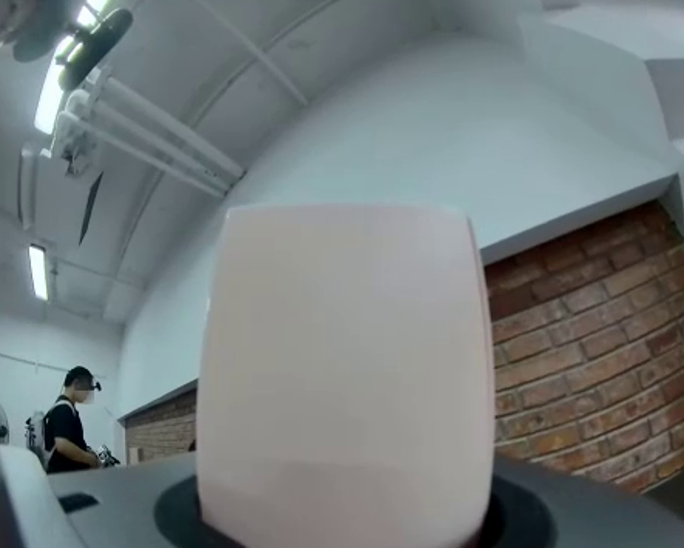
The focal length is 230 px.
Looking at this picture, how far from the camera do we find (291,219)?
7.2cm

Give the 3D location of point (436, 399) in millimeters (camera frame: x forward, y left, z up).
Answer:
(49, -23, -30)

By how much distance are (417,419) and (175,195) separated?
8.619 ft

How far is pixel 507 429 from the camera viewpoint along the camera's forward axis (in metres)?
0.395

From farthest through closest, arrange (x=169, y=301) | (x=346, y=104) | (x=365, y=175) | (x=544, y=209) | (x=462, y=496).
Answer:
(x=169, y=301) > (x=346, y=104) > (x=365, y=175) > (x=544, y=209) > (x=462, y=496)

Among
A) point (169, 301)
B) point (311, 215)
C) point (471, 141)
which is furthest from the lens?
point (169, 301)

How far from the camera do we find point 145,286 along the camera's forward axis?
2.741 metres

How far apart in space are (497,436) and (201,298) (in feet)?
5.029

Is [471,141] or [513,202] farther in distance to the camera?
[471,141]

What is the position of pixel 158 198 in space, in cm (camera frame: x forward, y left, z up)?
(194.6, 175.1, 79.5)

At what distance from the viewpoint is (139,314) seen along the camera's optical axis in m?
2.529

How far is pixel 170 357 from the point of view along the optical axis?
133.7 cm

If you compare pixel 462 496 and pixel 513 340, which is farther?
pixel 513 340

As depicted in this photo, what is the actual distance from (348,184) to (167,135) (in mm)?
1572

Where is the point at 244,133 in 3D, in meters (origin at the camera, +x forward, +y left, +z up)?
(1.741, 0.774, 1.152)

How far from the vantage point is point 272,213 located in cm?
7.4

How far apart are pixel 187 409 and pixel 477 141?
6.772 ft

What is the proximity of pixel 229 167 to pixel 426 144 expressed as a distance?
57.52 inches

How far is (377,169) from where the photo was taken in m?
0.823

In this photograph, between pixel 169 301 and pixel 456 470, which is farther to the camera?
pixel 169 301

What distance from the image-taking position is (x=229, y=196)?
1.674 meters

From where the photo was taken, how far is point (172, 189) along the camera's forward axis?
192.1cm

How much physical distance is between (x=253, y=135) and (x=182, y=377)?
1.843m
